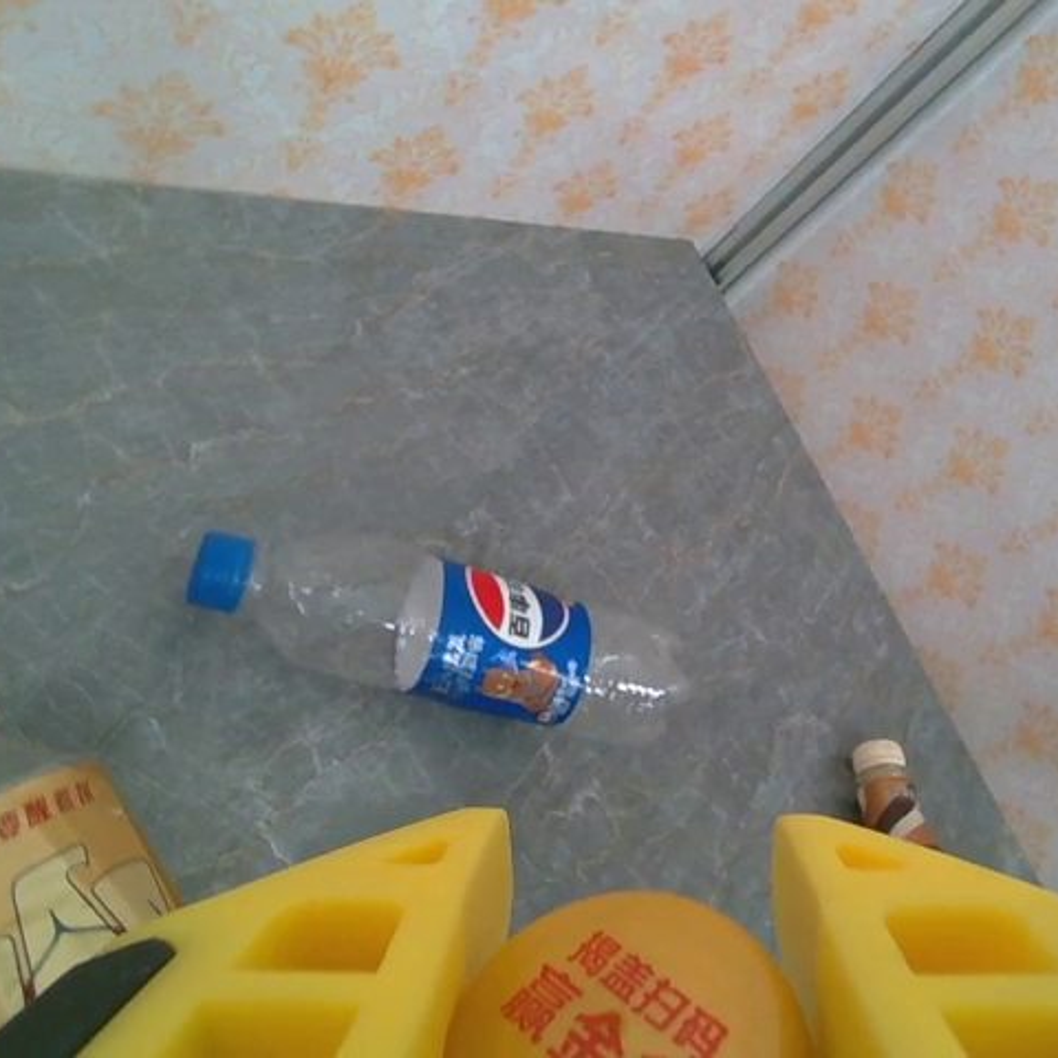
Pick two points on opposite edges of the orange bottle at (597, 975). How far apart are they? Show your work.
Real size ≈ 2.7 cm
Opposite edges: (479, 975), (781, 975)
Size in the image = 781 - 479 = 302 px
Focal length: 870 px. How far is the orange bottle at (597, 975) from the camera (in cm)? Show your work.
Depth = focal length · real size / size in the image = 870 · 2.7 / 302 = 7.8 cm
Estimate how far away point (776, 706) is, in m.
0.551
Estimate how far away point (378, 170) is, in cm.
50.8
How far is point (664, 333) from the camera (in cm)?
66.4
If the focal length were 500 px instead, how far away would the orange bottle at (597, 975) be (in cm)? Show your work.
Depth = focal length · real size / size in the image = 500 · 2.7 / 302 = 4.5 cm
